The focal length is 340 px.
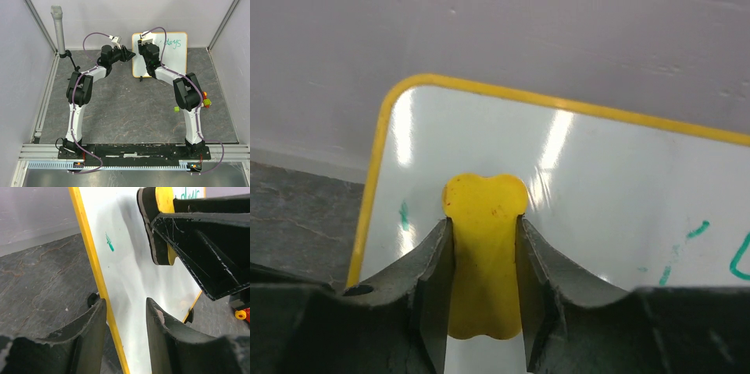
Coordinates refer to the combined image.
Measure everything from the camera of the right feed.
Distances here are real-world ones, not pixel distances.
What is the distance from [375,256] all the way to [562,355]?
140 millimetres

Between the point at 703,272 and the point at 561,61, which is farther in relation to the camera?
the point at 561,61

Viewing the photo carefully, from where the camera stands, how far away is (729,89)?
27.0cm

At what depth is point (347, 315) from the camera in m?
0.04

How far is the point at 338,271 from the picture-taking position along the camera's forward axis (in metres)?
0.31

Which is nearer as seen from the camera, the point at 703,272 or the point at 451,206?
the point at 451,206

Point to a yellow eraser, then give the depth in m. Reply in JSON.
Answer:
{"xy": [485, 258], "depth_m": 0.144}

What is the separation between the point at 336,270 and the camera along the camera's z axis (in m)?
0.31

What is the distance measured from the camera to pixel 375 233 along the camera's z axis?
0.593 ft

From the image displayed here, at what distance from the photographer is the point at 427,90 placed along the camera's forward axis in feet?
0.59

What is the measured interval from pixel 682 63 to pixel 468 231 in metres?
0.22

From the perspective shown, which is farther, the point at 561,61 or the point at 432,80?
the point at 561,61

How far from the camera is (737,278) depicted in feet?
0.61

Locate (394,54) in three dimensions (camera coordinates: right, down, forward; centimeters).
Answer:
(-9.2, -11.6, 29.1)

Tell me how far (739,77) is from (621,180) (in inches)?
6.35

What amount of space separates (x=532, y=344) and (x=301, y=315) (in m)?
0.08

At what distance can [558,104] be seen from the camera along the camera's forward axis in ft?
0.60

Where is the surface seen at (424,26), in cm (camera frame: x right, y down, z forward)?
(-6.1, -13.0, 26.9)
